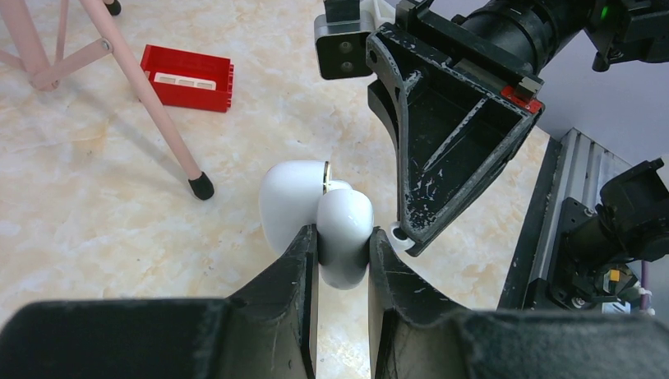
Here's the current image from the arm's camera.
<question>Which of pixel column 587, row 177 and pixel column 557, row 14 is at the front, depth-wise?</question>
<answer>pixel column 557, row 14</answer>
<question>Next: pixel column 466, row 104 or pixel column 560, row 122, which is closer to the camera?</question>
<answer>pixel column 466, row 104</answer>
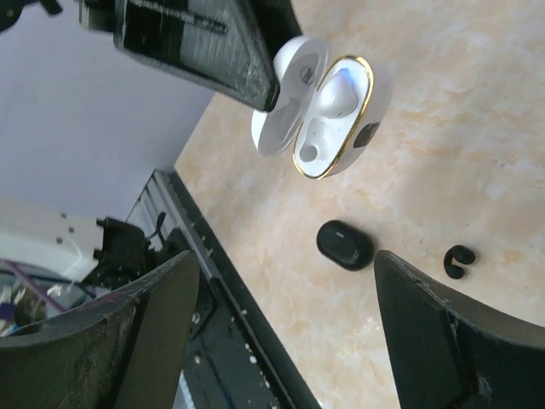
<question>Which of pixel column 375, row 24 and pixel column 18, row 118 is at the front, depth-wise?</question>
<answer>pixel column 375, row 24</answer>
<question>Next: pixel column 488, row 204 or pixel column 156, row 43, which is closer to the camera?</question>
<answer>pixel column 156, row 43</answer>
